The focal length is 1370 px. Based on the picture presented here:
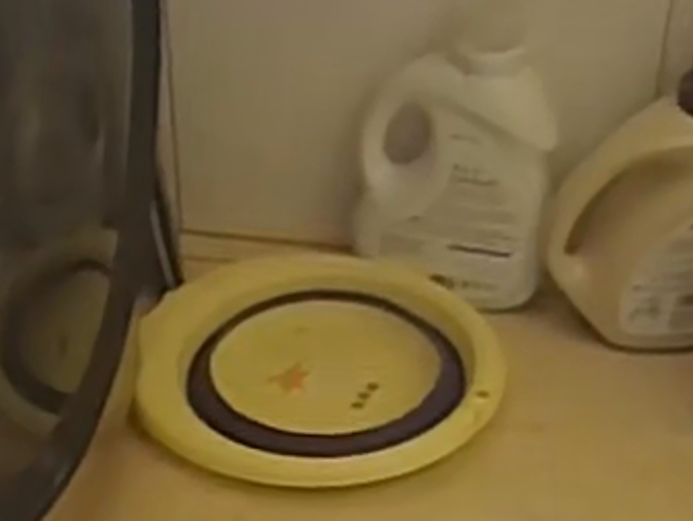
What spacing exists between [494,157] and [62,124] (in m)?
0.444

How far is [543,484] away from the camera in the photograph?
1108 mm

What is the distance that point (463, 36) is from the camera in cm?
119.3

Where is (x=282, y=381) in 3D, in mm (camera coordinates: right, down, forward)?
(-56, 106, 1197)

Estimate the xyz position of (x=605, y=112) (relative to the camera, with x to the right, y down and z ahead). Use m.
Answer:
(0.227, -0.130, 1.228)

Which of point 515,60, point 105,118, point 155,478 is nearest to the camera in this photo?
point 105,118

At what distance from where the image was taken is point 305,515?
3.524 ft

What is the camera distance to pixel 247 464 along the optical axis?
1.116 metres

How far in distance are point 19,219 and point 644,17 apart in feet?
1.916

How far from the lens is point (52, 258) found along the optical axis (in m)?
0.944

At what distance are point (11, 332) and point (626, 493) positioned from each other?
1.645 feet

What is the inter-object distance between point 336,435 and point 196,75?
393 millimetres

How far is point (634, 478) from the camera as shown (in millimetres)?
1119

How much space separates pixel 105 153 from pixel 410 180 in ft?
1.316

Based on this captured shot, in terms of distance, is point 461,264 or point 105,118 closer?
point 105,118

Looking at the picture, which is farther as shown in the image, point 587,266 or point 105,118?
point 587,266

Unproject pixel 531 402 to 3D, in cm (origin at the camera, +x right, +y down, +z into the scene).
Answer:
(15.8, 12.2, 118.5)

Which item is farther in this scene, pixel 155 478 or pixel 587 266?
pixel 587 266

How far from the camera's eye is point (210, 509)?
106.6 cm

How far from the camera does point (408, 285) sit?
4.012 feet

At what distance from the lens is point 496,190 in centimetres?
123.3

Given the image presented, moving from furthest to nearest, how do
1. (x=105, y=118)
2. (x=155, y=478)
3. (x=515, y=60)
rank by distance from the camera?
(x=515, y=60), (x=155, y=478), (x=105, y=118)

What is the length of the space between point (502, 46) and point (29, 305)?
18.67 inches
